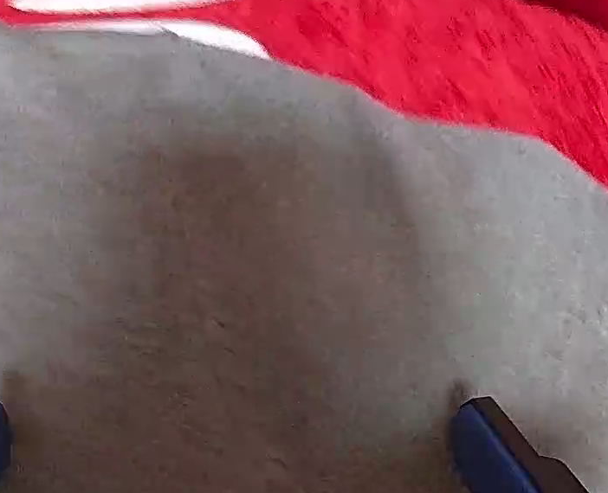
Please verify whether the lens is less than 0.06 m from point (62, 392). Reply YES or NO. NO.
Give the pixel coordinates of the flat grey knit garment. (139, 262)
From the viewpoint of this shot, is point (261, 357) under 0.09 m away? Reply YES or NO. NO.
